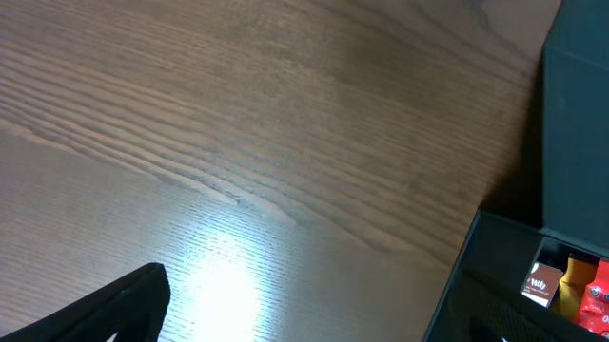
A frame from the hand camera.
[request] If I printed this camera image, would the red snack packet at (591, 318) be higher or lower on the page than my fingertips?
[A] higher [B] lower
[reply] [B]
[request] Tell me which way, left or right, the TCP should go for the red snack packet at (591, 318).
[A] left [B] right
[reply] [B]
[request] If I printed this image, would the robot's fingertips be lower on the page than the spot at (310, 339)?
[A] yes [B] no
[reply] [B]
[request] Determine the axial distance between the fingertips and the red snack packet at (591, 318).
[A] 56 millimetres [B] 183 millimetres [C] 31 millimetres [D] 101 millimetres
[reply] [D]
